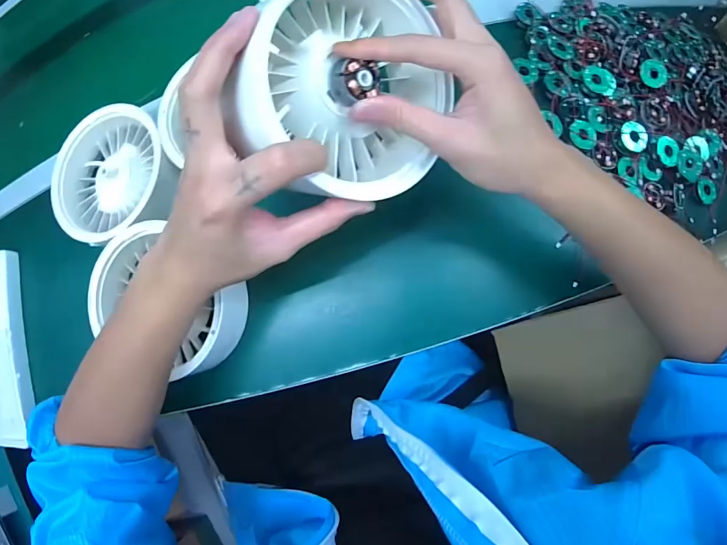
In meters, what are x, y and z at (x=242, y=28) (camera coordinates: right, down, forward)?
(-0.056, -0.119, 0.176)

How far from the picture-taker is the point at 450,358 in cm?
51.2

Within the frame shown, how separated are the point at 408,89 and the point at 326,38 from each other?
0.076 meters

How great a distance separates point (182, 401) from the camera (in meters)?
0.394

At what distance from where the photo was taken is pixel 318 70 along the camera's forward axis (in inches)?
8.88

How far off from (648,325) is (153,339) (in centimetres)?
36.8

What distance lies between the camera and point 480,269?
1.269ft

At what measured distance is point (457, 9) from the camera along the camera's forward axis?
0.212 m

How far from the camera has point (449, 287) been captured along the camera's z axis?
0.387m

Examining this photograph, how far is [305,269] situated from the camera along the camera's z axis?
39.2cm

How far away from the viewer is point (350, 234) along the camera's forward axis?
39.0 centimetres

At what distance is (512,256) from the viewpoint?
383 millimetres

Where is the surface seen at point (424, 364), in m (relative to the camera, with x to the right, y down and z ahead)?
(0.074, 0.111, 0.504)

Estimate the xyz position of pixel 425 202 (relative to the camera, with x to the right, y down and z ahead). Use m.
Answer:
(0.057, -0.064, 0.383)
